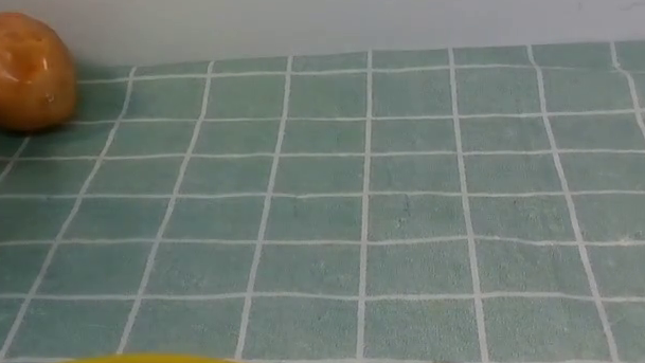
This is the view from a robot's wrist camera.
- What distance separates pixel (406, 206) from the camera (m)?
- Approx. 0.460 meters.
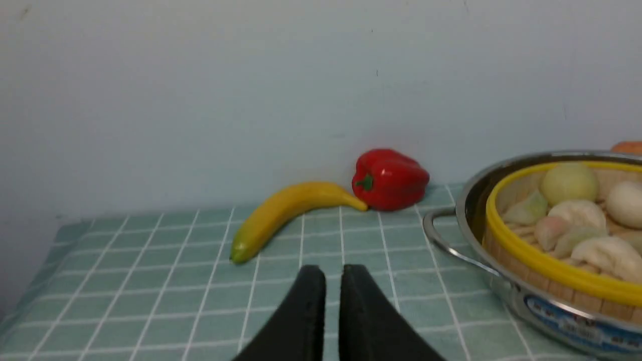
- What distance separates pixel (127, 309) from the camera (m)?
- Approx. 0.450 meters.
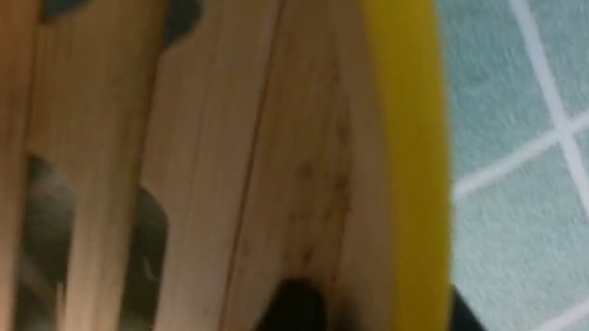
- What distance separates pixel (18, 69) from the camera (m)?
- Approx. 0.105 meters.
